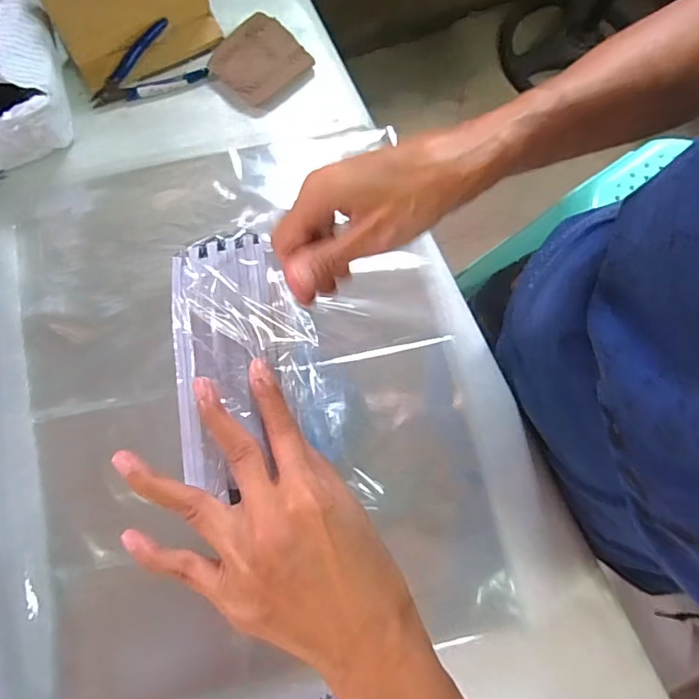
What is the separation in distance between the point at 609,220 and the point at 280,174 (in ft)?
1.021

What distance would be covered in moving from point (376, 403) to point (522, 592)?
19.9 cm

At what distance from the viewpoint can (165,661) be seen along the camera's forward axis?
44.4 centimetres

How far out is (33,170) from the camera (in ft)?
1.684

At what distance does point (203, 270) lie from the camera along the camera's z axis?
0.306 meters

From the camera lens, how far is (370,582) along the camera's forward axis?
255 millimetres

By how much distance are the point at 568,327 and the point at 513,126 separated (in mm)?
190

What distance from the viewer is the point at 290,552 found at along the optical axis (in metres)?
0.247

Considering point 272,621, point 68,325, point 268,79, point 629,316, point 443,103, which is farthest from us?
point 443,103

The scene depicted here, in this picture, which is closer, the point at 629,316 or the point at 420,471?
the point at 629,316

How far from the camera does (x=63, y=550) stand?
45.8 centimetres

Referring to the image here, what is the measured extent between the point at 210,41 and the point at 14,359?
1.338 ft

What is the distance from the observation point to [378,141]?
0.554m

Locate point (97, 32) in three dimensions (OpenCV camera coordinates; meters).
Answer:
(-0.258, -0.325, 0.494)

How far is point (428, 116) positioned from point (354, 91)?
0.995m

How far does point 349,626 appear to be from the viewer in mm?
249

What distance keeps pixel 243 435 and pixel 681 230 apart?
0.789 feet

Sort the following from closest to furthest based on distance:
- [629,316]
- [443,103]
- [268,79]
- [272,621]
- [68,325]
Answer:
[272,621] → [629,316] → [68,325] → [268,79] → [443,103]

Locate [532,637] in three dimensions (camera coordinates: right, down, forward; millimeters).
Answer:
(151, 239, 479)

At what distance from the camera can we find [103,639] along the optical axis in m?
0.438

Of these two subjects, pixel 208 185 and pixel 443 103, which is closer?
pixel 208 185

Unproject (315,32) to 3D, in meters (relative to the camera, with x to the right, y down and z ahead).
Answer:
(-0.040, -0.363, 0.573)

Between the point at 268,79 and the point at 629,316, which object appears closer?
the point at 629,316
